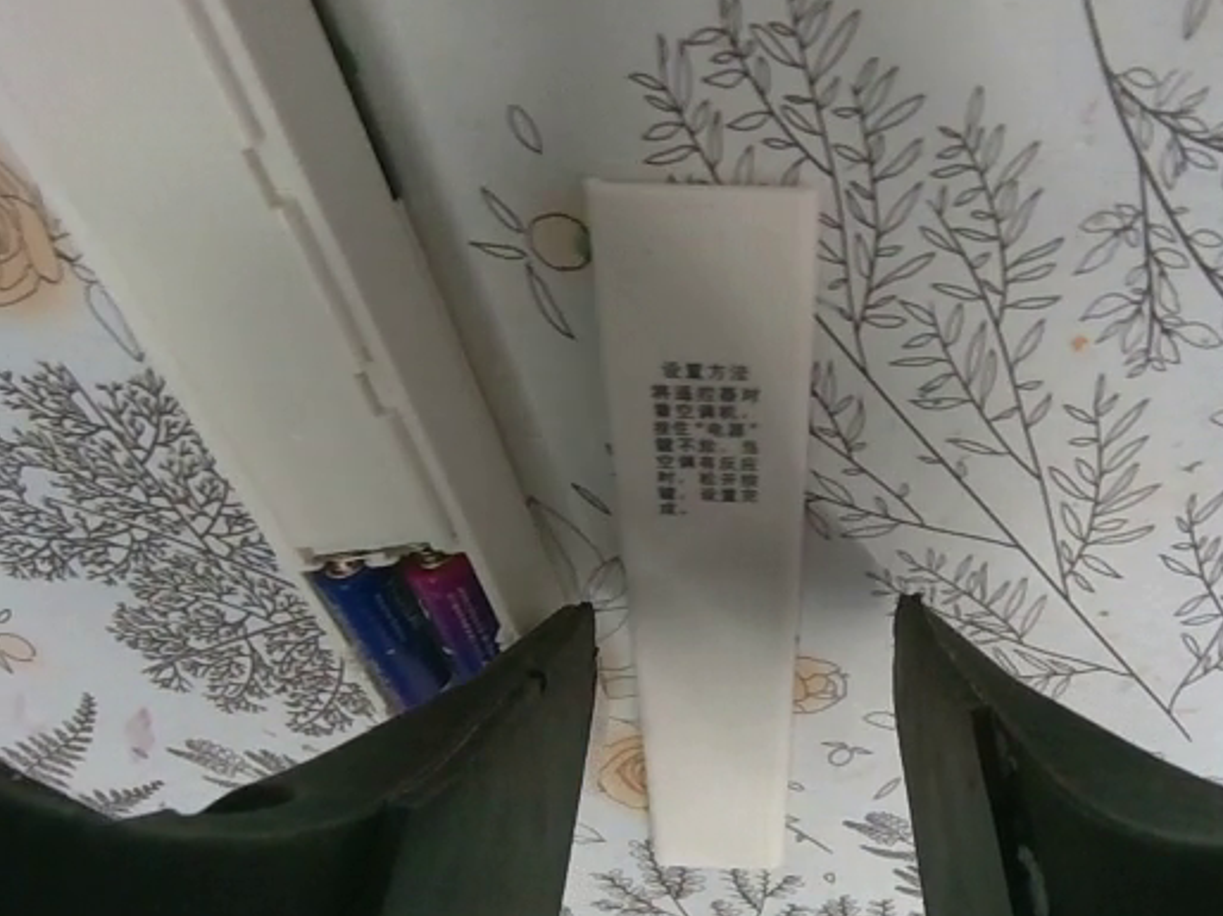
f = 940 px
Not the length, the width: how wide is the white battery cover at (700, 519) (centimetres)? 2.9 centimetres.
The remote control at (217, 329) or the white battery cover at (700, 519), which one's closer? The remote control.
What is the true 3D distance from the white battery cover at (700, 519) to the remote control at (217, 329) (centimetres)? 7.2 centimetres.
